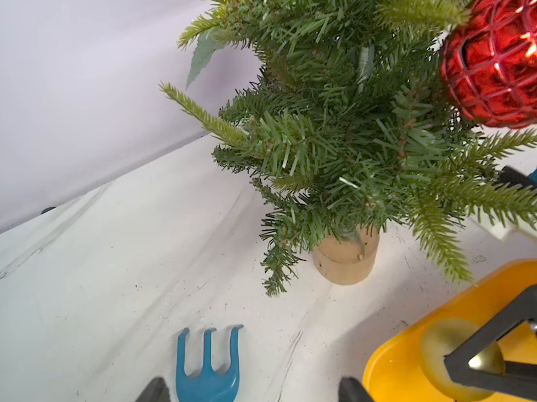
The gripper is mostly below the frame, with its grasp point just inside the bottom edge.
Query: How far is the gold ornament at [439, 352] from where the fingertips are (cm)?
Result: 22.0
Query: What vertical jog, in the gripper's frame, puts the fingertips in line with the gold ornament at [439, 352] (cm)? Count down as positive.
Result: 12.1
